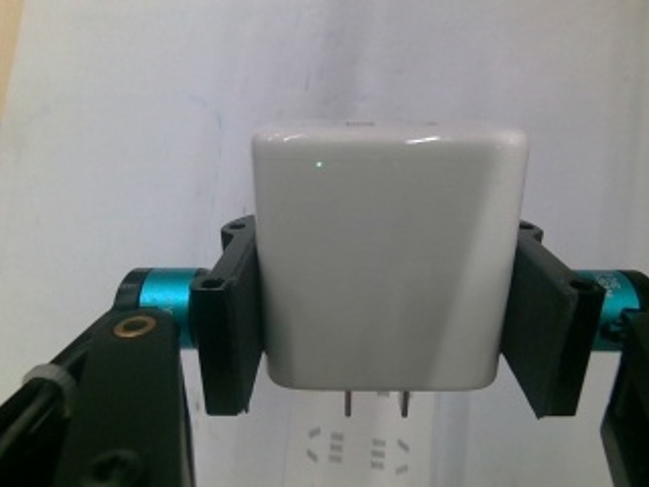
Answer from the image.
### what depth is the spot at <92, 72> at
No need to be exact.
15 in from the camera.

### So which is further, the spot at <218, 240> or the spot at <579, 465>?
Farther: the spot at <218, 240>

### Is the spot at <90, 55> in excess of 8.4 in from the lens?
yes

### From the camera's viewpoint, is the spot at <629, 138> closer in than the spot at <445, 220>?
no

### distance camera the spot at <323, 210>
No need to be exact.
Around 3 in.

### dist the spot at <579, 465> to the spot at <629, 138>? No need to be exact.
8 in

